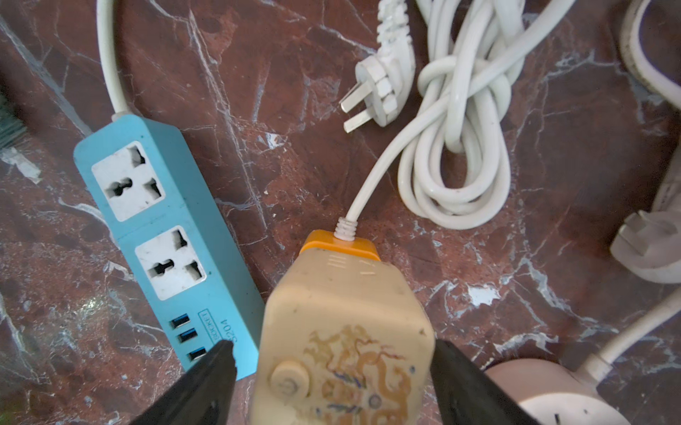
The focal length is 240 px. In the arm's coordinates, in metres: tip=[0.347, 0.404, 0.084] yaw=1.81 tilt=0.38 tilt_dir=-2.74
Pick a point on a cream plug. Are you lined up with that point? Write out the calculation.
Cream plug: pixel (342, 342)
Spot straight below the gripper: (334, 350)
Error right in the picture ≈ 0.004 m
Error up in the picture ≈ 0.015 m
Picture right, in the arm's axes = (cos(yaw), sin(yaw)) = (cos(1.81), sin(1.81)) = (-0.237, 0.972)
Picture up, in the arm's axes = (-sin(yaw), cos(yaw)) = (-0.972, -0.237)
Move = error right × picture right + error up × picture up = 0.004 × (-0.237, 0.972) + 0.015 × (-0.972, -0.237) = (-0.016, 0.000) m
Target = tip + move = (0.347, 0.404) + (-0.016, 0.000) = (0.331, 0.404) m
Distance to move = √((-0.016)² + 0.000²) = 0.016 m
Lined up (within 0.02 m)? 0.016 < 0.02, so yes
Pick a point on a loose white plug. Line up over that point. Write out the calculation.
Loose white plug: pixel (380, 89)
Spot straight below the gripper: (334, 350)
Error right in the picture ≈ 0.020 m
Error up in the picture ≈ 0.108 m
Picture right, in the arm's axes = (cos(yaw), sin(yaw)) = (cos(1.81), sin(1.81)) = (-0.237, 0.972)
Picture up, in the arm's axes = (-sin(yaw), cos(yaw)) = (-0.972, -0.237)
Move = error right × picture right + error up × picture up = 0.020 × (-0.237, 0.972) + 0.108 × (-0.972, -0.237) = (-0.110, -0.006) m
Target = tip + move = (0.347, 0.404) + (-0.110, -0.006) = (0.237, 0.398) m
Distance to move = √((-0.110)² + (-0.006)²) = 0.110 m
Lined up already (within 0.02 m)? 0.110 ≥ 0.02, so no
